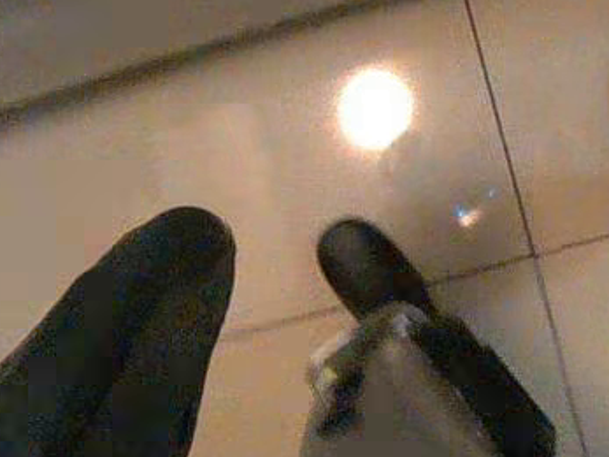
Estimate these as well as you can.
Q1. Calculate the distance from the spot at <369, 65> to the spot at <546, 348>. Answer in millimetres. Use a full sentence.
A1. The distance separating the spot at <369, 65> and the spot at <546, 348> is roughly 298mm.

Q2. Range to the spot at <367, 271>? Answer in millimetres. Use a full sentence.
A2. From the viewpoint of this photo, the spot at <367, 271> is 624mm away.

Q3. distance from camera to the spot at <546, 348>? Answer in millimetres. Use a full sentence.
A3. The spot at <546, 348> appears at a camera distance of 629mm.

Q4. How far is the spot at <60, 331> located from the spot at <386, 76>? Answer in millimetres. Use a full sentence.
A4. The distance of the spot at <60, 331> from the spot at <386, 76> is about 572mm.

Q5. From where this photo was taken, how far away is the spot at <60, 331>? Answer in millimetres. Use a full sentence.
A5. The camera sees the spot at <60, 331> at a depth of 74mm.

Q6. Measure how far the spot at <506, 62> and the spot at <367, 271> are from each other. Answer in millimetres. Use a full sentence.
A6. In the real scene, the spot at <506, 62> and the spot at <367, 271> are separated by 219mm, point to point.

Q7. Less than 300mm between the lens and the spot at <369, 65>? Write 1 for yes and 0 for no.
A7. 0

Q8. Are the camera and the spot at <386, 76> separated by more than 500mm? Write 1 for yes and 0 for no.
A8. 1

